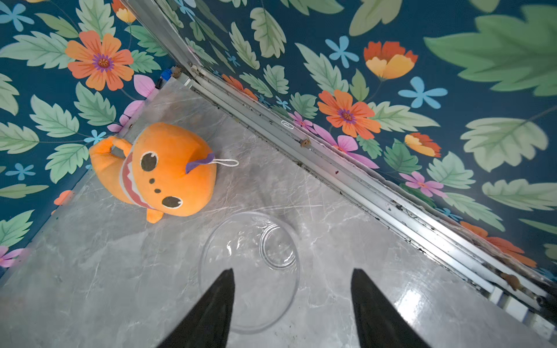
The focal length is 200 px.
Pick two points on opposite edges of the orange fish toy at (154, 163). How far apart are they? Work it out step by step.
True span ≈ 16.0 cm
Opposite edges: (122, 139), (207, 202)
Span in pixels = √((207 - 122)² + (202 - 139)²) = 106 px
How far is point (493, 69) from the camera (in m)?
0.12
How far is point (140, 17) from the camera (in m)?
0.33
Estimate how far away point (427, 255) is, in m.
0.26
